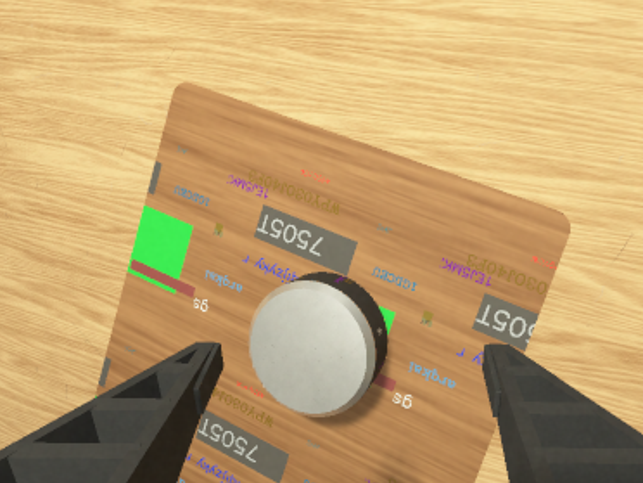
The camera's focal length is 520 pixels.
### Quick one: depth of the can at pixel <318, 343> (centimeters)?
32.4 centimeters

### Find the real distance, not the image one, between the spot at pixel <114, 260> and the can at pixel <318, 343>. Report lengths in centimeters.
19.0 centimeters

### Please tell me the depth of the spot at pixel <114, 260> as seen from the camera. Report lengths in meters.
0.424 meters

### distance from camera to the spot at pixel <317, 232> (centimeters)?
35.3 centimeters

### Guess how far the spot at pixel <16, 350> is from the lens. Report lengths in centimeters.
47.7 centimeters

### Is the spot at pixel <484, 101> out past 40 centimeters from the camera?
no

